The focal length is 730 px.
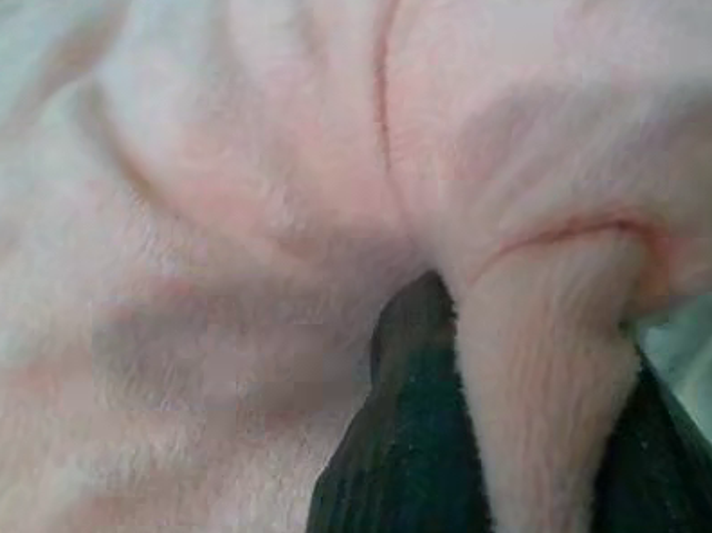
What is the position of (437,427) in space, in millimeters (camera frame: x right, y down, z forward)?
(7, 14, 60)

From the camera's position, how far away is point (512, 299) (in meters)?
0.063

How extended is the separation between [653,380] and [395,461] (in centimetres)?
2.6

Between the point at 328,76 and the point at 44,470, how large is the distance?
61mm

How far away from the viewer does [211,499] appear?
0.277 ft

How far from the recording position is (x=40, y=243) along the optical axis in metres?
0.107

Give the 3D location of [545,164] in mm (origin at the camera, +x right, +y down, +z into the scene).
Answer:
(19, -10, 73)

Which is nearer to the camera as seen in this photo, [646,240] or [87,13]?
[646,240]

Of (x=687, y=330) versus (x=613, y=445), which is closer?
(x=613, y=445)

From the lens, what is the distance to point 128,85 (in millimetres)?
117

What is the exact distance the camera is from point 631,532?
5.4cm

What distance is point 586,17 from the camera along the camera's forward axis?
0.081m

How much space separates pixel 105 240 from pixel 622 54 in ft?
0.234

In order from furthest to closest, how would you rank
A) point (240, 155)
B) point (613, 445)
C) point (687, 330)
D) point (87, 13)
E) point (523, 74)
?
point (687, 330) → point (87, 13) → point (240, 155) → point (523, 74) → point (613, 445)

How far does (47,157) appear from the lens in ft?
0.377

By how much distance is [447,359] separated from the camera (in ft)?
0.213

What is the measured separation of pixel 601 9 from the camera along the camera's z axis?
8.1 centimetres

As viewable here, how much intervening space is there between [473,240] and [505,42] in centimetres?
2.6

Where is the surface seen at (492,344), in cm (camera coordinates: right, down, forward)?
(1.2, 0.7, 6.1)

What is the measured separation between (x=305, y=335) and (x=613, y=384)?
51 millimetres

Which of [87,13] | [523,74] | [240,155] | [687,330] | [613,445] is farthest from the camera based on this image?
[687,330]

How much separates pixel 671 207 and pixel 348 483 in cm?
3.9

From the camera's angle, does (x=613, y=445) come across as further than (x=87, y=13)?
No
